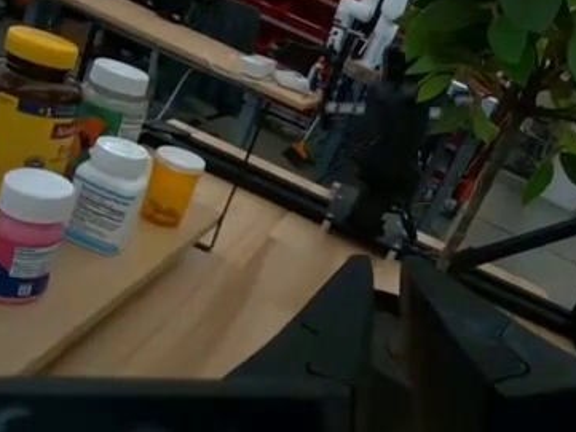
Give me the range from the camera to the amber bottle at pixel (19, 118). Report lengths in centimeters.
39.0 centimeters
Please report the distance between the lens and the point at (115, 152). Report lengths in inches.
15.5 inches
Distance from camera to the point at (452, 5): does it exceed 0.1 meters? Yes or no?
yes
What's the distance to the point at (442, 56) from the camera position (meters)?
0.328 meters
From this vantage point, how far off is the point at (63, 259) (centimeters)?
39.7 centimeters
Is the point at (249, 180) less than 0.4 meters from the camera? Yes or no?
no
